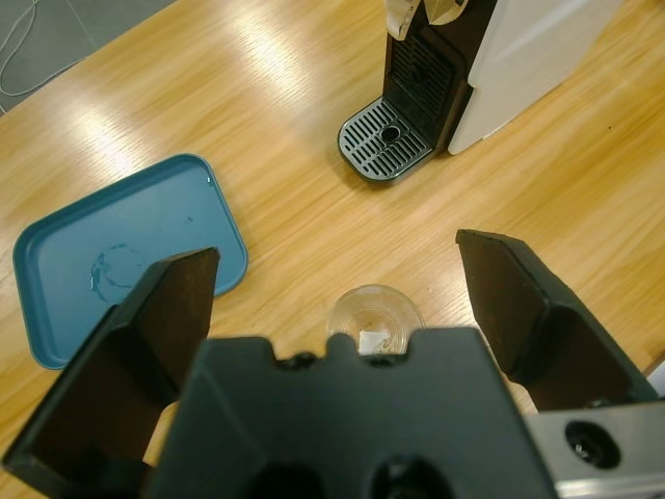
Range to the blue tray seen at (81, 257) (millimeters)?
334 mm.
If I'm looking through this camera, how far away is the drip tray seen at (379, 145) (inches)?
The camera is 12.5 in from the drip tray seen at (379, 145).
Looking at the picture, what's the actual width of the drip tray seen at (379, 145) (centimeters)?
7.4 cm or so.
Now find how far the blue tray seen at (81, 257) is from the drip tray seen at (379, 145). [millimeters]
Roughly 343 mm.
